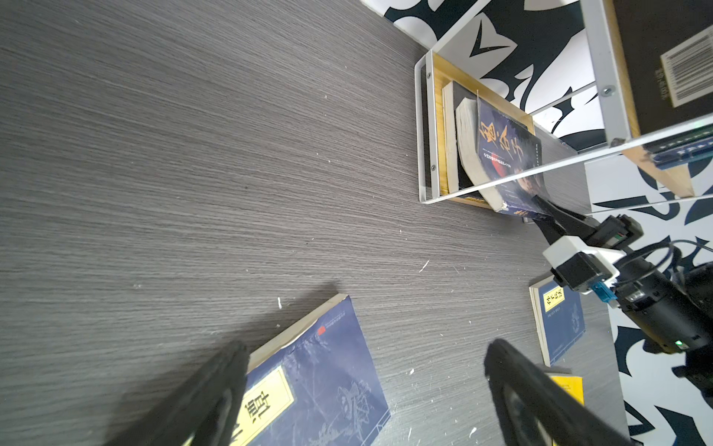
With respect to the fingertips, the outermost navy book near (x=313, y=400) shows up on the left side of the frame.
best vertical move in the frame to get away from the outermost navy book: up
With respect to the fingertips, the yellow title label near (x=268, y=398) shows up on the left side of the frame.
